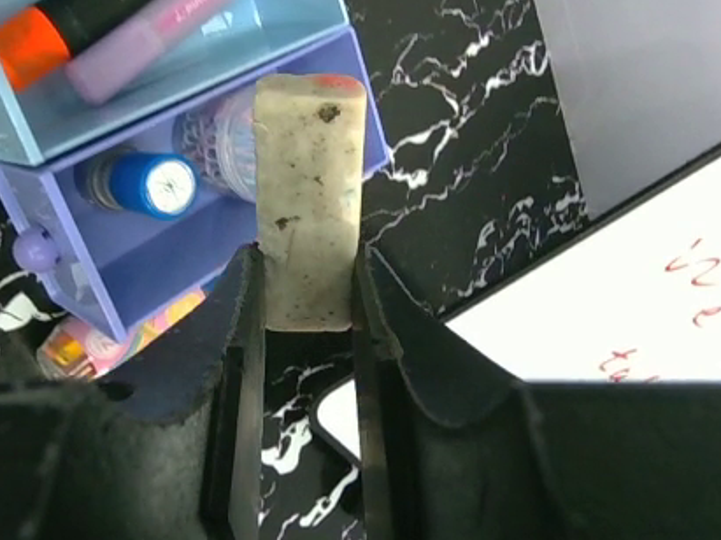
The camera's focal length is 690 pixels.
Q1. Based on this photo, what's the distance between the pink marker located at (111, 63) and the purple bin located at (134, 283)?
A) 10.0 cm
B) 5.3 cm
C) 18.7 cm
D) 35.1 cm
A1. A) 10.0 cm

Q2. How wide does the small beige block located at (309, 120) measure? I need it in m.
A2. 0.019 m

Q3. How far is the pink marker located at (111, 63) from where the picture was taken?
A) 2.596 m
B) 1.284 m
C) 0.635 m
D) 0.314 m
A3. D) 0.314 m

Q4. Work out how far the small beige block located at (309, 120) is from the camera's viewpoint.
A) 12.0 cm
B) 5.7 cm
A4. A) 12.0 cm

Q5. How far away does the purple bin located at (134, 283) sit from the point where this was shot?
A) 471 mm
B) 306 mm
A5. B) 306 mm

